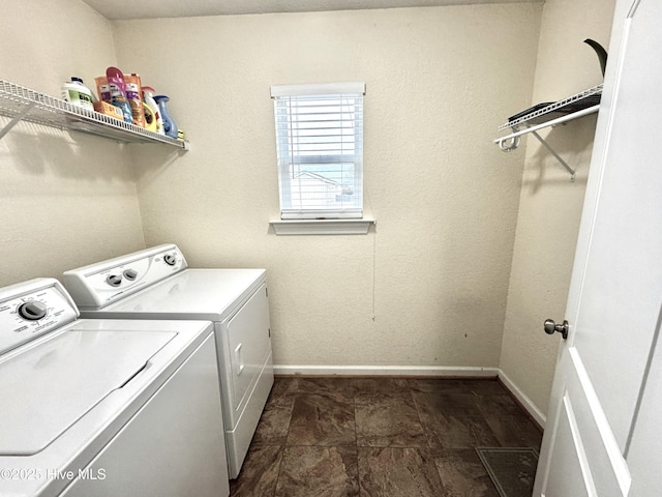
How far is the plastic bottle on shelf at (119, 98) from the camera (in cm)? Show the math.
Opposite edges: (112, 66), (124, 121)
True size ≈ 27.5 cm
Size in the image = √((124 - 112)² + (121 - 66)²) = 56 px
Focal length ≈ 270 px
Depth = focal length × true size / size in the image = 270 × 27.5 / 56 = 132.6 cm
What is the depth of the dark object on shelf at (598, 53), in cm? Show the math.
Opposite edges: (583, 39), (604, 77)
True size ≈ 16.6 cm
Size in the image = √((604 - 583)² + (77 - 39)²) = 43 px
Depth = focal length × true size / size in the image = 270 × 16.6 / 43 = 104.2 cm
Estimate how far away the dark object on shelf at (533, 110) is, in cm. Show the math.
Opposite edges: (508, 121), (554, 101)
True size ≈ 24.2 cm
Size in the image = √((554 - 508)² + (121 - 101)²) = 50 px
Depth = focal length × true size / size in the image = 270 × 24.2 / 50 = 130.7 cm
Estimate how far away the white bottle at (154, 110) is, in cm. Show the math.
Opposite edges: (147, 85), (157, 133)
True size ≈ 27.6 cm
Size in the image = √((157 - 147)² + (133 - 85)²) = 49 px
Depth = focal length × true size / size in the image = 270 × 27.6 / 49 = 152.1 cm
